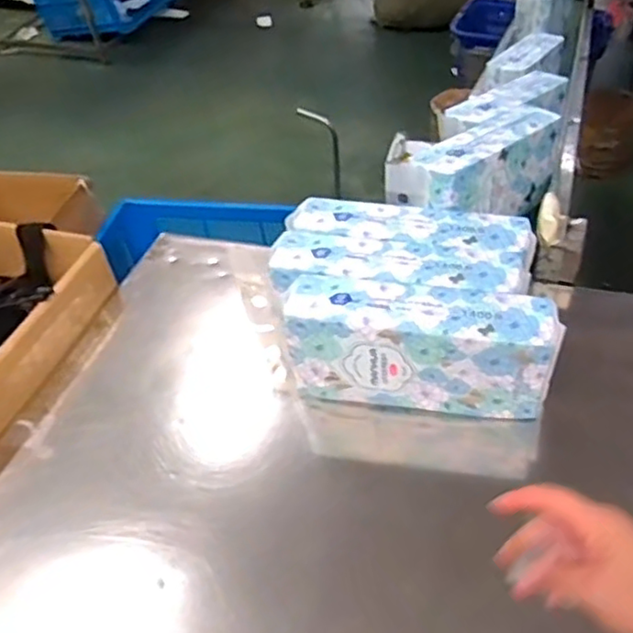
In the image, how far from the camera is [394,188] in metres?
1.009

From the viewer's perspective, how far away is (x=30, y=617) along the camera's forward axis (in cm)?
79.8

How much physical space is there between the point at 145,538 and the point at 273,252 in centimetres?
43.3

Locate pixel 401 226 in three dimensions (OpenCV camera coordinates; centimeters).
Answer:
(12.8, -13.3, 95.1)

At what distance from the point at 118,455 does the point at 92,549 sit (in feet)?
0.425

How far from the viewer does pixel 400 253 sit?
91.0 cm

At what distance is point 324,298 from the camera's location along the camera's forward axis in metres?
0.861

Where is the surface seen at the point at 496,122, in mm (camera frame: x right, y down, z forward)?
(314, -337, 1099)

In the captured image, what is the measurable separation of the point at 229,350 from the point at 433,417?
13.90 inches

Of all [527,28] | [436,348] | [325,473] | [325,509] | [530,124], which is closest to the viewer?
[436,348]

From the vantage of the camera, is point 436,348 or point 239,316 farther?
point 239,316

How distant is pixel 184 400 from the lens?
103.0cm

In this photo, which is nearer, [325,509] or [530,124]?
[325,509]

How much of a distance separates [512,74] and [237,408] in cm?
92.4

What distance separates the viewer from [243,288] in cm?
101.6

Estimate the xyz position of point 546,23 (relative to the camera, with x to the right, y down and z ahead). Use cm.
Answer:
(75.9, -96.7, 207.7)

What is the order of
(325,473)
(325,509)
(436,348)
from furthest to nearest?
(325,473)
(325,509)
(436,348)

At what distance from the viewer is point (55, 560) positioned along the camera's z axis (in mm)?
897

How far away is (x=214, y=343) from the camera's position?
1.075 m

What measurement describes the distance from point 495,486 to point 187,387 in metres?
0.503

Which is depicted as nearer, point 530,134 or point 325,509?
point 325,509

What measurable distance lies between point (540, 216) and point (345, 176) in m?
1.928

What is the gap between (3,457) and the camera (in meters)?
0.983
